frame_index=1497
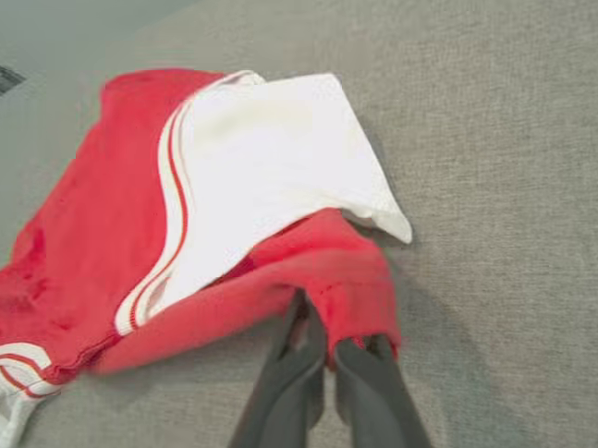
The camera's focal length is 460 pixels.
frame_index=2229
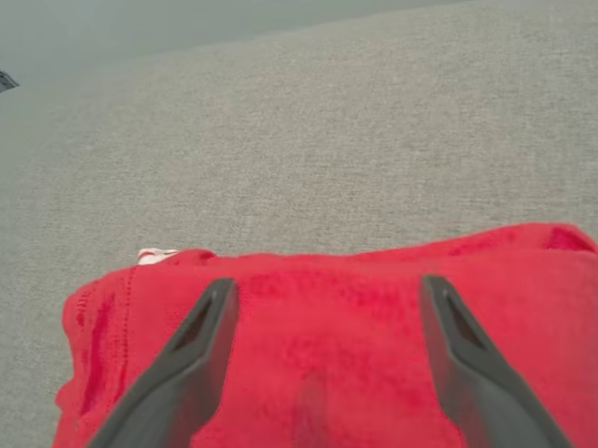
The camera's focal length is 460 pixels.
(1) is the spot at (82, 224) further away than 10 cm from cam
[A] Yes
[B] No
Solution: [A]
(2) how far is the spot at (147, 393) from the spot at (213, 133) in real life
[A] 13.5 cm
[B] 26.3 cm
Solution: [B]
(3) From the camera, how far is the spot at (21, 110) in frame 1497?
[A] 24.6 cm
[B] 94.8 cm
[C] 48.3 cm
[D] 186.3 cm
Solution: [C]
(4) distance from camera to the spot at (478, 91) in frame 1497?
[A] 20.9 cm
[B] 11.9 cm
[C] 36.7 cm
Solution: [A]
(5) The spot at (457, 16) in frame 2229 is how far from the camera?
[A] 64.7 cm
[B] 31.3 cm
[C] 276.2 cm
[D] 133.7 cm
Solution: [B]
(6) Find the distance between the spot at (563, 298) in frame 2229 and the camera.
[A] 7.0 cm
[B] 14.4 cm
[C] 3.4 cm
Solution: [B]
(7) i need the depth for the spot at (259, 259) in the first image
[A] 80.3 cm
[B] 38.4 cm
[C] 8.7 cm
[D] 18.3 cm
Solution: [D]
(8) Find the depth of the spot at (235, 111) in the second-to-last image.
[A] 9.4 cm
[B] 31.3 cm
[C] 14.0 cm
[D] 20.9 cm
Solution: [D]
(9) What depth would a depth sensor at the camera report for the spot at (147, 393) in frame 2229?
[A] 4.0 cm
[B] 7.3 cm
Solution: [B]
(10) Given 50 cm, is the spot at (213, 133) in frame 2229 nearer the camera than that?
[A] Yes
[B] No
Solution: [A]
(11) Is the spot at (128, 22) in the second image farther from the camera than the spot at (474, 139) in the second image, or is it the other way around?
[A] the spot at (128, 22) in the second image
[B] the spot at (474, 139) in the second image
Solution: [A]
